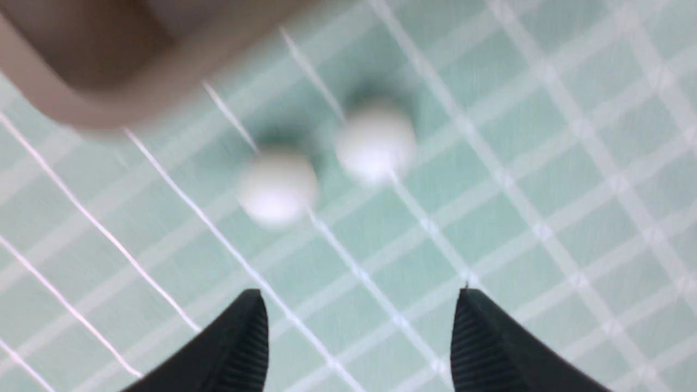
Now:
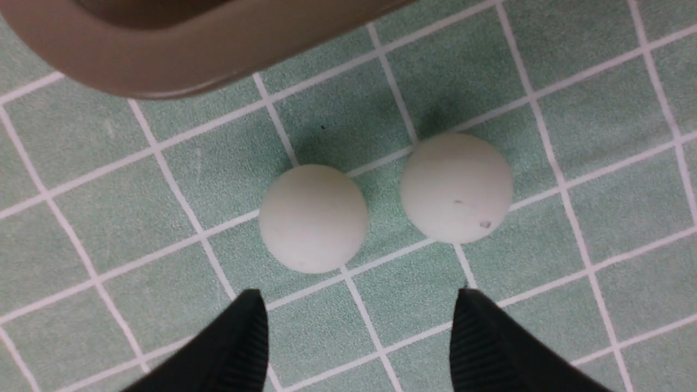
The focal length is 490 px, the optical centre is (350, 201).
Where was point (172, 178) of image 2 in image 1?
[173, 181]
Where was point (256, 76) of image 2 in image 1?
[215, 95]
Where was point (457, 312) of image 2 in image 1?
on the gripper
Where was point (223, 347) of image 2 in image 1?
on the gripper
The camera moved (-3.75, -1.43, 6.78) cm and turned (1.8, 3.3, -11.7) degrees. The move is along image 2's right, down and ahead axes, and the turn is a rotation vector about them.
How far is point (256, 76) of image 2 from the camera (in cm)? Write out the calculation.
In image 1: (215, 95)
Lens distortion: small
Without the rotation = (215, 95) rotated by (-1.8, -3.3, 11.7) degrees = (209, 81)
Parallax in x = 209 - 256 = -47 px
Pixels from centre = 209 - 350 = -141 px
Depth = (focal length × move right - pixels from centre × move ahead) / parallax = (490 × (-3.75) - (-141) × 6.78) / (-47) = (-1837.5 - (-955.98)) / (-47) = -881.52 / (-47) = 18.8 cm
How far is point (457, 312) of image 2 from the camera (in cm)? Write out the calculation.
In image 1: it moves with the camera, so can't triangulate
Depth ≈ 11.1 cm
